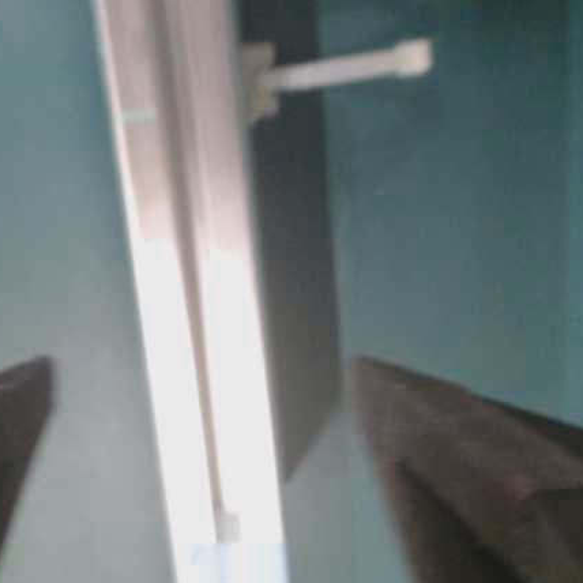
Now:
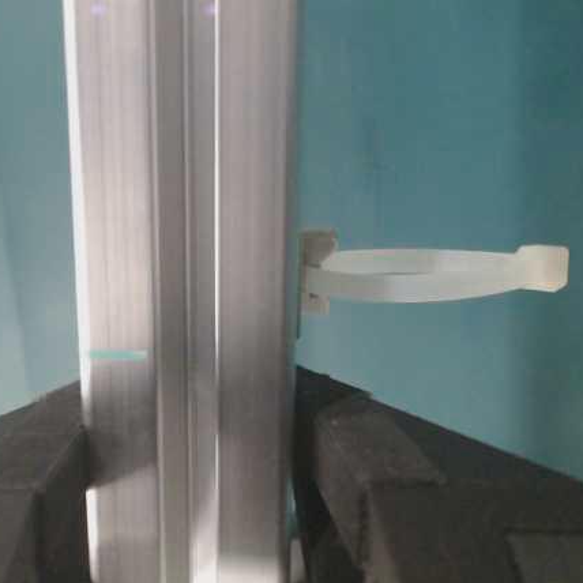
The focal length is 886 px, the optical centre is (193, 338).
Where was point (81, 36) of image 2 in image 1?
out of view
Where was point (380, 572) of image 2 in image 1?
on the gripper
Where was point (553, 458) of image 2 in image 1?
out of view
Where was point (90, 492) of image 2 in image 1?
moved
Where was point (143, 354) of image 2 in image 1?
moved
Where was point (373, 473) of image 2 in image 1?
on the gripper
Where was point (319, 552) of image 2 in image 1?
on the gripper
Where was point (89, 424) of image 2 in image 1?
on the gripper
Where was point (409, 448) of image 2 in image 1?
on the gripper
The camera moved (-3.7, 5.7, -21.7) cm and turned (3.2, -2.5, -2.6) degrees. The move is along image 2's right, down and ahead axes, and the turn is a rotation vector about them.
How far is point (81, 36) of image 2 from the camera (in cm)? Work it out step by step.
Match in image 1: out of view, so can't triangulate
Depth by eye ≈ 10.7 cm
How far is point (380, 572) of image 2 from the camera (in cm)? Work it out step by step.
Match in image 1: it moves with the camera, so can't triangulate
Depth by eye ≈ 8.6 cm
